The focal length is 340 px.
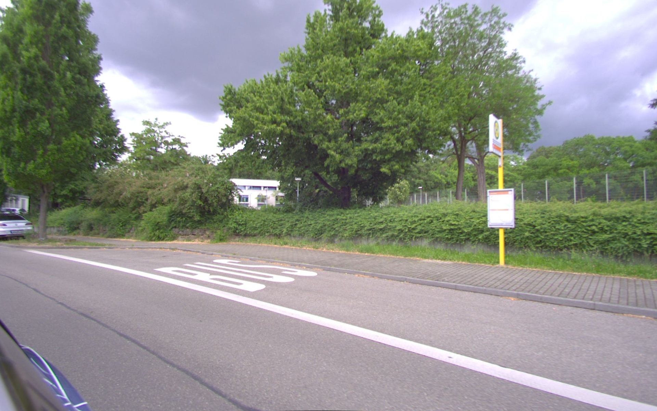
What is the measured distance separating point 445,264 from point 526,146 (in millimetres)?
13904

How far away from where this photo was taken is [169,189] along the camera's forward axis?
48.4 ft

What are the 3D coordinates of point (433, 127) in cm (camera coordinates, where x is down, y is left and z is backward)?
(-271, -400, -1243)

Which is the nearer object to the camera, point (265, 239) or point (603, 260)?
point (603, 260)

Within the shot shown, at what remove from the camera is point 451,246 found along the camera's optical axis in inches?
396

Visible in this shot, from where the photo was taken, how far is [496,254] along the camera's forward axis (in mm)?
8637

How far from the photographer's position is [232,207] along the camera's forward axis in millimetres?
15757

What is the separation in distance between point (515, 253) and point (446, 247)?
5.95ft

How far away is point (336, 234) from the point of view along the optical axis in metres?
12.9

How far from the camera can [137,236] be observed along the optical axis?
54.5 feet

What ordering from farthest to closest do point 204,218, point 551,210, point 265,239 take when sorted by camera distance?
point 204,218 → point 265,239 → point 551,210

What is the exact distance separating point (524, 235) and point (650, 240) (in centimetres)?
234

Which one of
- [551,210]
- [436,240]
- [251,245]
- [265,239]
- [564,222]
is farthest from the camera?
[265,239]

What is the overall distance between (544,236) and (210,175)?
519 inches

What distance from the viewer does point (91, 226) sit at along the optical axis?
1964 centimetres

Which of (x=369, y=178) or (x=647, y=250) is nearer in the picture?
(x=647, y=250)

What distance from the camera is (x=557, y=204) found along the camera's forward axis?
9267mm

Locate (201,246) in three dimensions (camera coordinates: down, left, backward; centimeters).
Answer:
(159, 475, -1325)

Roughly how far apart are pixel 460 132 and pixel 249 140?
11.8 meters

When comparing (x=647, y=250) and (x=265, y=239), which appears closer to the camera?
(x=647, y=250)

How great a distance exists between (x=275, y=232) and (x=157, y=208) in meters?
6.13

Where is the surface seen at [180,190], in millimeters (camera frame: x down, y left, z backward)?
(-589, 6469, -15414)

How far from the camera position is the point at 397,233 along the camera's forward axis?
11.2 m
